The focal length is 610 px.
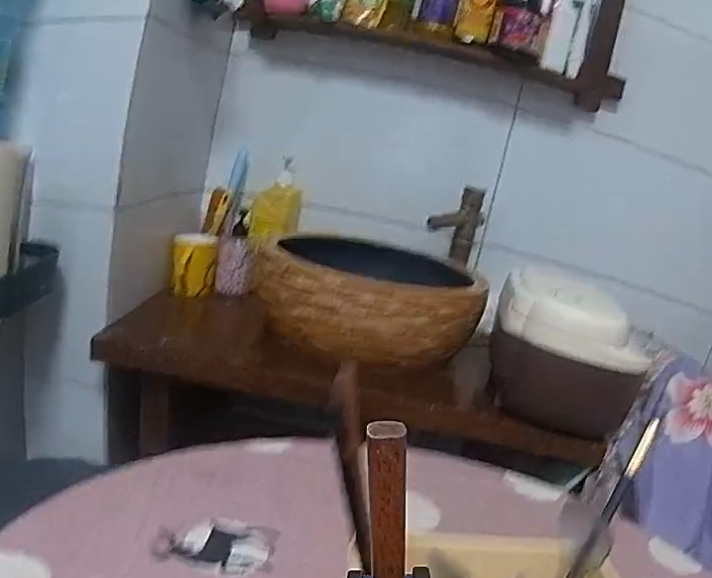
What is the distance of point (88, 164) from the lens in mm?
880

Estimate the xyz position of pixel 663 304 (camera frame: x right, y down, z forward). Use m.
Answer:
(0.690, 0.008, 1.257)

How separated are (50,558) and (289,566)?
20.2 centimetres

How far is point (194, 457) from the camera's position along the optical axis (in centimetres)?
59.7

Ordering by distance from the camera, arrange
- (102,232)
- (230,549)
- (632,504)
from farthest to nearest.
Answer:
(102,232)
(632,504)
(230,549)

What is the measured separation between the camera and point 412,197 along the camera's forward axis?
1.257 metres

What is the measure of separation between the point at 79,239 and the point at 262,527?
24.19 inches

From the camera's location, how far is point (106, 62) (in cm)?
84.1

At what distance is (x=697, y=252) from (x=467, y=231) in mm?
544

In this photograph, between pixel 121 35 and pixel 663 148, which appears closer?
pixel 121 35

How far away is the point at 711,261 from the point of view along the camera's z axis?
1.222 meters

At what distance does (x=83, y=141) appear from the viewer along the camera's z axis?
87.2 centimetres

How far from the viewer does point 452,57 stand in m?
1.147

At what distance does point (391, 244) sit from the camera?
1.202 meters

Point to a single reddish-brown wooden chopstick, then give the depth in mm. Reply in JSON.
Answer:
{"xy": [385, 521], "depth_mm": 105}

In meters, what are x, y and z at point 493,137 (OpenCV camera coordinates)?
(0.275, -0.322, 1.215)

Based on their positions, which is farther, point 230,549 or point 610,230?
point 610,230

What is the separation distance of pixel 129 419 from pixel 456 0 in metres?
0.988
